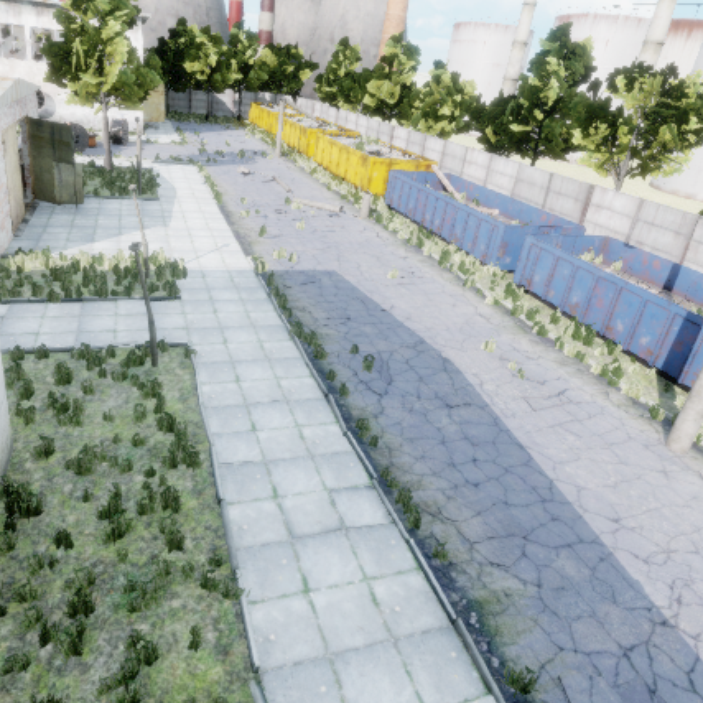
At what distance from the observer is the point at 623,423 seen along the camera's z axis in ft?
47.9

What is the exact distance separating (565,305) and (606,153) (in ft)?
50.8

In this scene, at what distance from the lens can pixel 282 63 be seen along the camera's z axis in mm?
66464

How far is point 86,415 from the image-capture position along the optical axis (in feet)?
36.9

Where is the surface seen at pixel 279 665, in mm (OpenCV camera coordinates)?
(-1030, 4235, 7616)

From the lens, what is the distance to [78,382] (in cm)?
1220

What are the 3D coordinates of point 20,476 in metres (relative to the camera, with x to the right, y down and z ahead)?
(-6.13, 2.28, 9.51)

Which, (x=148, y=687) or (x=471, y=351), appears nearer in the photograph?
(x=148, y=687)

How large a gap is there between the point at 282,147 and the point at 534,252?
34.0m

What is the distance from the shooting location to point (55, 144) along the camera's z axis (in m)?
22.1

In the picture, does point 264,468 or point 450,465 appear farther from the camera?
point 450,465

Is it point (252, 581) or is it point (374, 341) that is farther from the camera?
point (374, 341)

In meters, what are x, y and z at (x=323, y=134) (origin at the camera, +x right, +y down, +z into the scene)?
(-2.44, -18.58, 43.01)

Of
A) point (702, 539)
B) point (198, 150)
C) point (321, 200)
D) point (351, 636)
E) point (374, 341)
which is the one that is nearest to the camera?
point (351, 636)

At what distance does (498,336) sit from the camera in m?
18.2

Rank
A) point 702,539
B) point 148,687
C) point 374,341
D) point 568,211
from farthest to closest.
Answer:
1. point 568,211
2. point 374,341
3. point 702,539
4. point 148,687

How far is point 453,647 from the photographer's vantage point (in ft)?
27.4

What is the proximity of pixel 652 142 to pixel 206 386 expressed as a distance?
29.6m

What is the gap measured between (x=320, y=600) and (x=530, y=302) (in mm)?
16167

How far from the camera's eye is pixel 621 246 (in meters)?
23.0

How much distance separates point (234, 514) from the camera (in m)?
9.70

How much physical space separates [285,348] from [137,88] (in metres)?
22.8

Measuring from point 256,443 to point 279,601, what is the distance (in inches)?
144
